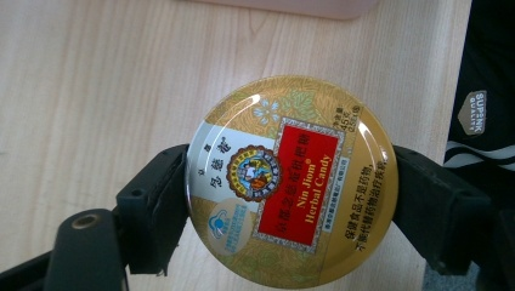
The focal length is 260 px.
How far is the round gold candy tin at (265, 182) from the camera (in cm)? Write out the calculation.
Real span ≈ 6.6 cm
Opposite edges: (187, 182), (397, 182)
Span in pixels = 397 - 187 = 210 px
Depth = focal length × real span / span in pixels = 260 × 6.6 / 210 = 8.2 cm
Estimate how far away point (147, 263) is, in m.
0.070
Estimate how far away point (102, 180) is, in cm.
18.0
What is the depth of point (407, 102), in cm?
15.9
